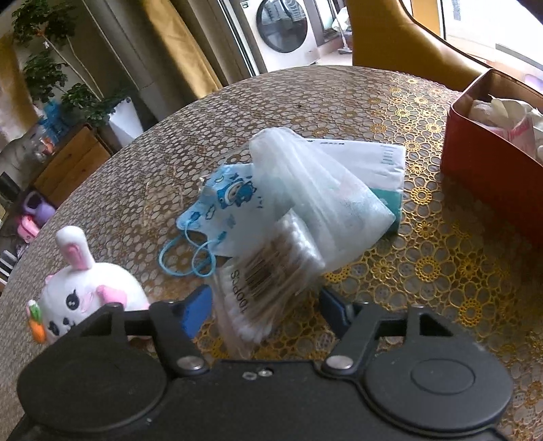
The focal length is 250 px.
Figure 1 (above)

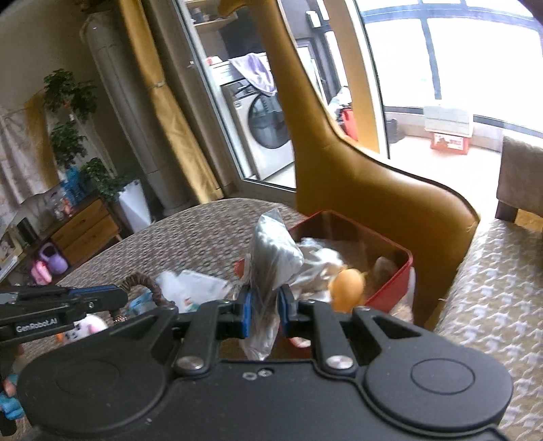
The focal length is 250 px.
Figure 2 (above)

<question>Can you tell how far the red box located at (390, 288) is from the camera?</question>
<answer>26.7 cm</answer>
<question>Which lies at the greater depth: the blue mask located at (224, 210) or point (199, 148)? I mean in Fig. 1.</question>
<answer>point (199, 148)</answer>
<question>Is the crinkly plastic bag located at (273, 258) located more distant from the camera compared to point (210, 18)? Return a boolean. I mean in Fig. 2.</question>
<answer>false</answer>
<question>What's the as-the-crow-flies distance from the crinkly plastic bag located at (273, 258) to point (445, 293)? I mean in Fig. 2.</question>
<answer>60.2 cm</answer>
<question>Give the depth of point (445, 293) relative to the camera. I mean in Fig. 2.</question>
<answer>50.7 cm</answer>
